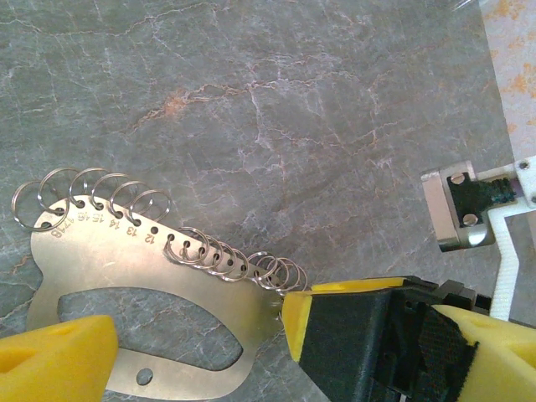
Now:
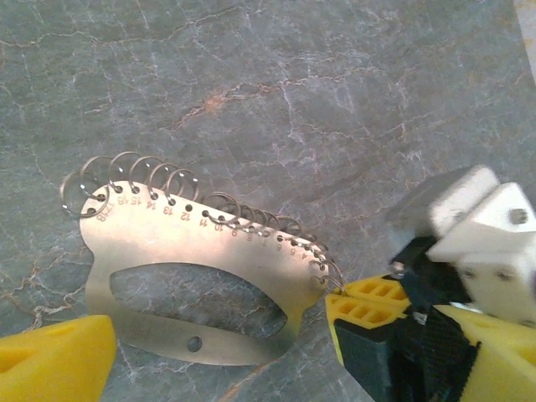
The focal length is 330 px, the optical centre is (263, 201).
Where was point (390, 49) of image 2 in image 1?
[363, 54]
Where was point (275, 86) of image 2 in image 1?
[243, 89]
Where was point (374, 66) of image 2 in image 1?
[346, 71]
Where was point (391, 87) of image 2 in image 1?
[363, 93]
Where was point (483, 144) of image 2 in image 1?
[451, 152]
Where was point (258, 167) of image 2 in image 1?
[222, 175]
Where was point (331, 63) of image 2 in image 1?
[302, 66]
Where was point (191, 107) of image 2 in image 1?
[149, 109]
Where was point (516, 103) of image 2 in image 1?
[482, 112]
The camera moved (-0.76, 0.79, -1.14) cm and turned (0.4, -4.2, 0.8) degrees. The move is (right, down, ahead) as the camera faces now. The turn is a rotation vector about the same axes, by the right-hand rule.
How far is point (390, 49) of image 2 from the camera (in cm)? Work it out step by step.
Same point in image 1: (363, 54)
Lens distortion: small
Corrected for the turn = (363, 54) rotated by (-0.4, 4.2, -0.8) degrees = (388, 52)
Shift in y = 52 - 49 = 3 px, too small to triangulate
Depth: about 33.5 cm
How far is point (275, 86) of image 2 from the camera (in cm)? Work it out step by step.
Same point in image 1: (243, 89)
Lens distortion: small
Corrected for the turn = (243, 89) rotated by (-0.4, 4.2, -0.8) degrees = (266, 92)
Shift in x = 266 - 275 = -9 px, too small to triangulate
Depth: about 24.8 cm
